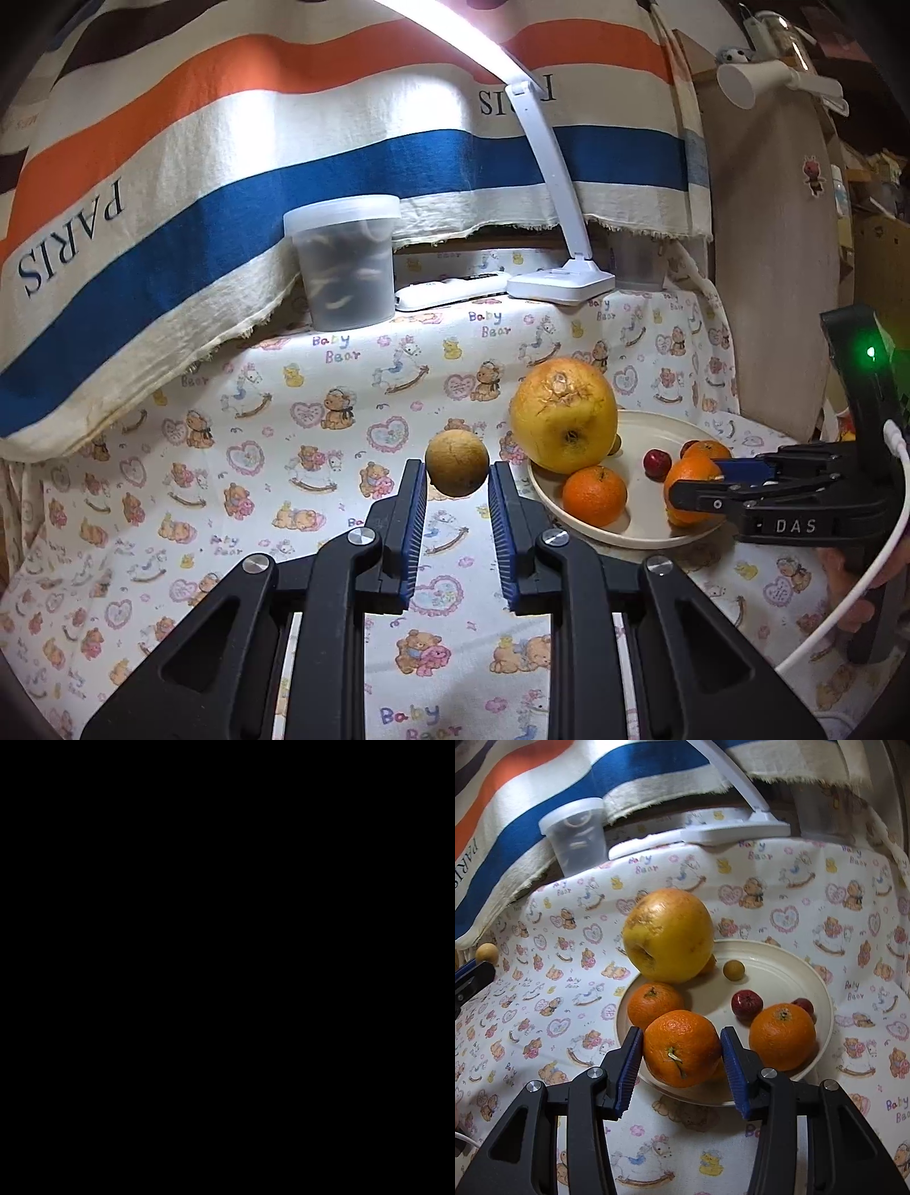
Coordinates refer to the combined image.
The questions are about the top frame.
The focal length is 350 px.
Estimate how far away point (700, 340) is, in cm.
39.6
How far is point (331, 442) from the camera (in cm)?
28.4
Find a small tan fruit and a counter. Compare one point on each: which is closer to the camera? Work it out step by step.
Small tan fruit: at (456, 463), depth ≈ 11.6 cm
Counter: at (256, 455), depth ≈ 26.6 cm
Comparison: 11.6 < 26.6
Closer: small tan fruit
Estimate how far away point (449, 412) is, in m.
0.310
